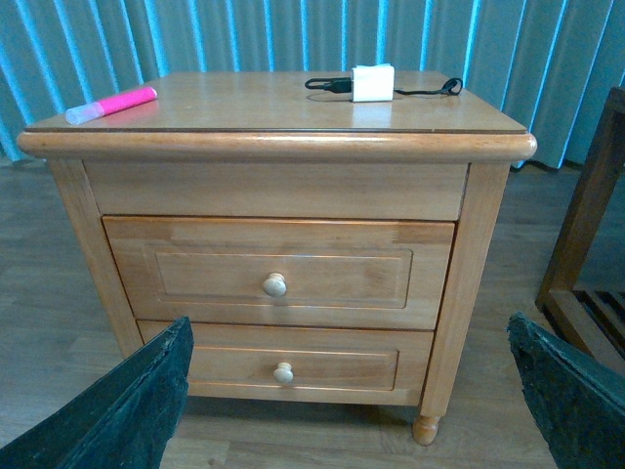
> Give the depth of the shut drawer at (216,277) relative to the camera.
44.4 centimetres
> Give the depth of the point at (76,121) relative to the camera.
37.9 centimetres
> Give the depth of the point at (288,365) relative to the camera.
51.1 centimetres
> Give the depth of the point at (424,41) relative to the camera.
138.2 centimetres
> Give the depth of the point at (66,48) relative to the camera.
139.1 centimetres
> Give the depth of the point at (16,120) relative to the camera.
157.0 centimetres
